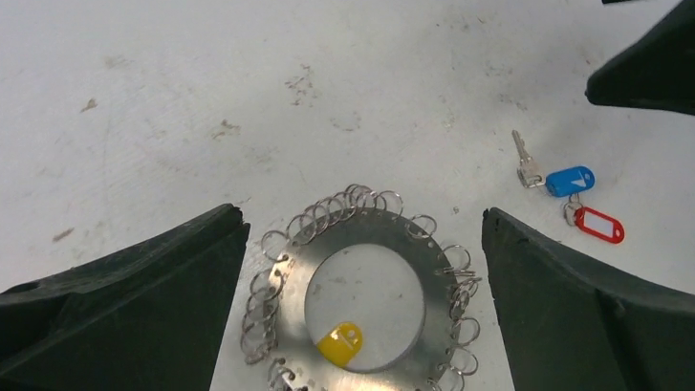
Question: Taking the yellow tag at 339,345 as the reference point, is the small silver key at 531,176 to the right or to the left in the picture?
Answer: right

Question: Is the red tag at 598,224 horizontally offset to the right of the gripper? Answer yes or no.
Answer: yes

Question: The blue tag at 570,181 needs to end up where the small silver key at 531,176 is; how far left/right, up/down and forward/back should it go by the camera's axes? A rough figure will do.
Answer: 36 mm to the left, 4 mm up and 3 mm back

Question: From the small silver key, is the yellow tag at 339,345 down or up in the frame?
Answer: down

